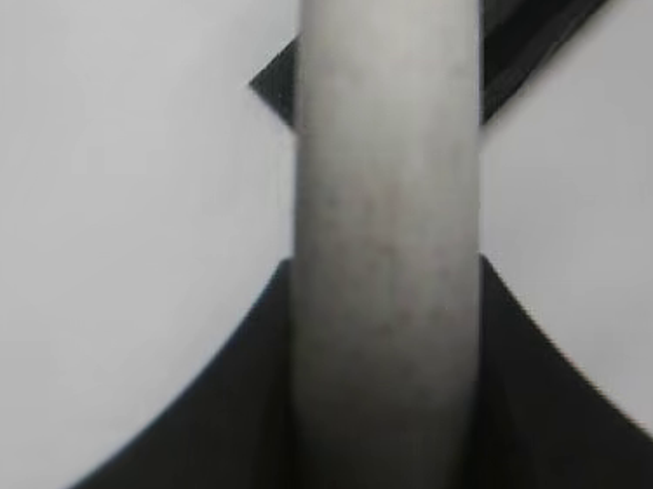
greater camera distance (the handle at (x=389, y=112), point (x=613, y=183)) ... point (x=613, y=183)
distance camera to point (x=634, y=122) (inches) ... 13.8
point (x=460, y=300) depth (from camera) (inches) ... 3.5
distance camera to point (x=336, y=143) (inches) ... 3.4
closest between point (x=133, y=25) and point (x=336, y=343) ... point (x=336, y=343)
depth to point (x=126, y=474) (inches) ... 2.9
